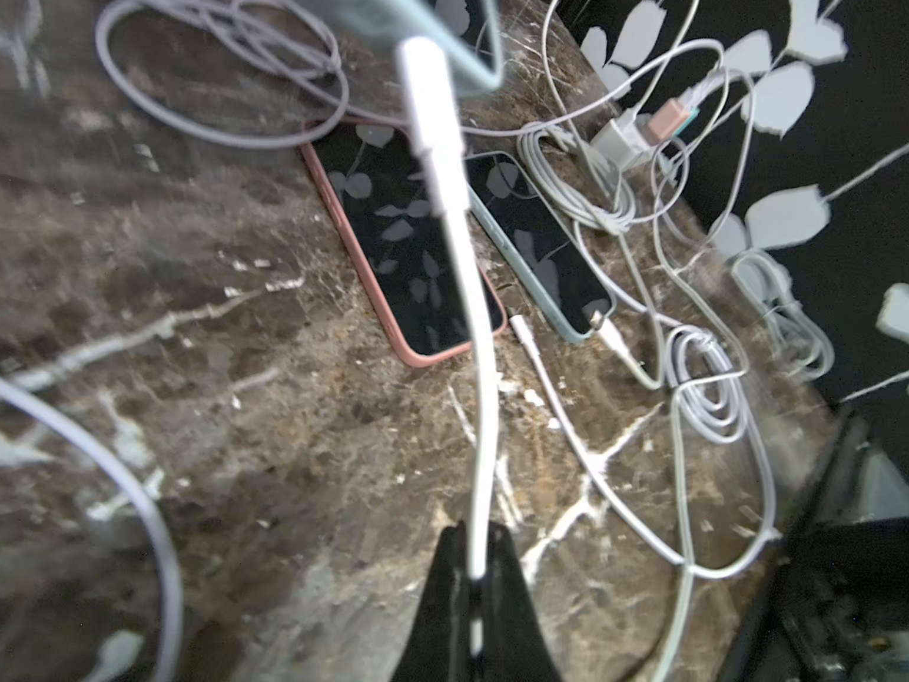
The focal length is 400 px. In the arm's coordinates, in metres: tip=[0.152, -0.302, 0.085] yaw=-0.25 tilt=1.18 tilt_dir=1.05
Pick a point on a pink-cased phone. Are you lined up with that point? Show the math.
Pink-cased phone: at (409, 356)
Where the gripper would land if it went straight down: (364, 572)
Error right in the picture ≈ 0.005 m
Error up in the picture ≈ 0.085 m
Picture right, in the arm's axes = (cos(yaw), sin(yaw)) = (cos(-0.25), sin(-0.25)) = (0.969, -0.247)
Picture up, in the arm's axes = (-sin(yaw), cos(yaw)) = (0.247, 0.969)
Move = error right × picture right + error up × picture up = 0.005 × (0.969, -0.247) + 0.085 × (0.247, 0.969) = (0.026, 0.081) m
Target = tip + move = (0.152, -0.302) + (0.026, 0.081) = (0.178, -0.221) m
Length of the move = √(0.026² + 0.081²) = 0.085 m
Lined up (within 0.02 m)? 0.085 ≥ 0.02, so no
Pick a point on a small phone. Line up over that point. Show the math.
Small phone: at (518, 221)
Where the gripper would land if it went straight down: (364, 572)
Error right in the picture ≈ 0.075 m
Error up in the picture ≈ 0.210 m
Picture right, in the arm's axes = (cos(yaw), sin(yaw)) = (cos(-0.25), sin(-0.25)) = (0.969, -0.247)
Picture up, in the arm's axes = (-sin(yaw), cos(yaw)) = (0.247, 0.969)
Move = error right × picture right + error up × picture up = 0.075 × (0.969, -0.247) + 0.210 × (0.247, 0.969) = (0.125, 0.185) m
Target = tip + move = (0.152, -0.302) + (0.125, 0.185) = (0.277, -0.117) m
Length of the move = √(0.125² + 0.185²) = 0.223 m
Lined up to begin with (within 0.02 m)? 0.223 ≥ 0.02, so no
